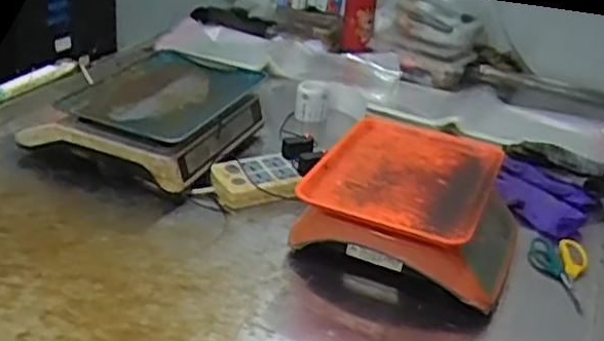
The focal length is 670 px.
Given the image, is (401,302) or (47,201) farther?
(47,201)

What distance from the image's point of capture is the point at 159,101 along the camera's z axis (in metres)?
1.154

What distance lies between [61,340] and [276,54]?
47.39 inches

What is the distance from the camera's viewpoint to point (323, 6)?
178.2 cm

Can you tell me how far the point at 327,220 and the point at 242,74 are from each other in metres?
0.476

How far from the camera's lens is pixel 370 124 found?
1.061 m

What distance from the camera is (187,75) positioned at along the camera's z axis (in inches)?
50.08

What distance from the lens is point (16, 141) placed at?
1125mm

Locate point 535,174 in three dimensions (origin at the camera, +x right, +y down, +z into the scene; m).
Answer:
(0.395, 0.006, 1.127)

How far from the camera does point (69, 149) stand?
1.089 m

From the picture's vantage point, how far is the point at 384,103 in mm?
1453

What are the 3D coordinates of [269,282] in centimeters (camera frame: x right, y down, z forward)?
(-4.3, 15.0, 89.0)

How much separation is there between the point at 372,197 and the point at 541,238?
29.7 cm

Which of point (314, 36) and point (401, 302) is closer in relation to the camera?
point (401, 302)

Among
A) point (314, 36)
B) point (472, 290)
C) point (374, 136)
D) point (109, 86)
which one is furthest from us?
point (314, 36)

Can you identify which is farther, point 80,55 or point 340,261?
point 80,55

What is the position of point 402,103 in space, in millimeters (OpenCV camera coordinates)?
(216, -145, 1436)

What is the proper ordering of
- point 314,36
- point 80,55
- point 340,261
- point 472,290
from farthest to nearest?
point 80,55
point 314,36
point 340,261
point 472,290

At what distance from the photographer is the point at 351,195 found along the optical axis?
919 mm

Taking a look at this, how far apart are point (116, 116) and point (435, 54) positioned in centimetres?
79.9

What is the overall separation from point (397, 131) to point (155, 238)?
40.7cm

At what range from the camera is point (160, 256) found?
925 millimetres

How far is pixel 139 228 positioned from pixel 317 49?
91.0 centimetres
